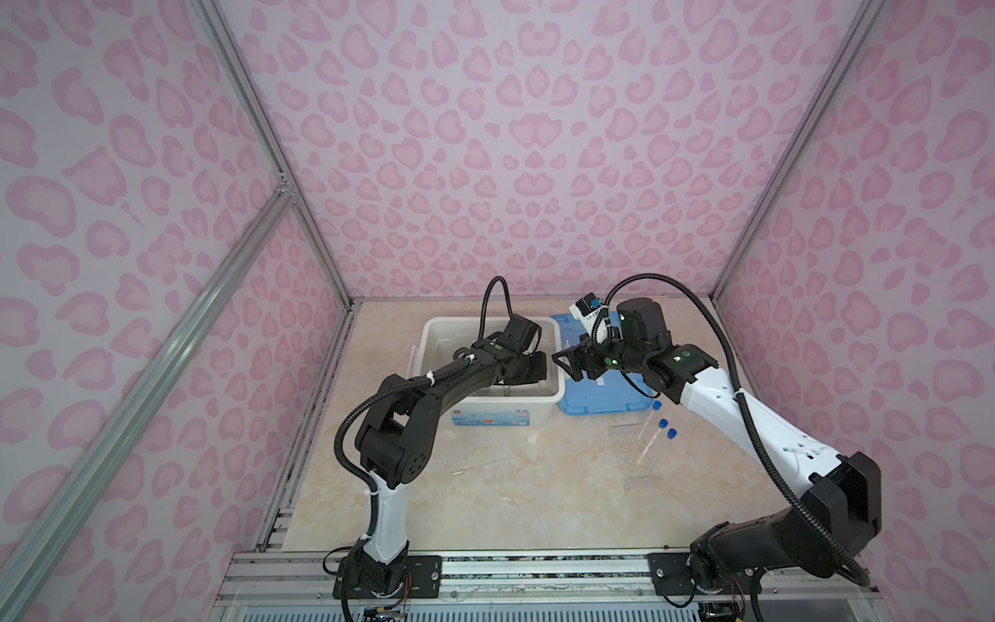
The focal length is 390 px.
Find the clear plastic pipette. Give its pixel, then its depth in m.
(457, 472), 0.880 m
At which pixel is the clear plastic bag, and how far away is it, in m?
(634, 477), 0.843 m
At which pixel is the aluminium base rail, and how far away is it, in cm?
(281, 581), 76.1 cm
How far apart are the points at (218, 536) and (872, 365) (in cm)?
130.1
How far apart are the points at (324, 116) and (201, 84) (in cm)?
21.5
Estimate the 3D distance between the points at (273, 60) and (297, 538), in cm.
97.0
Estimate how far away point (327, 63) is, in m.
0.782
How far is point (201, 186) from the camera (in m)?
0.711
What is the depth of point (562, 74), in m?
0.808
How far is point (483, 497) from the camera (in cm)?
84.8
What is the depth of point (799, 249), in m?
0.926
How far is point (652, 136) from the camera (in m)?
0.897
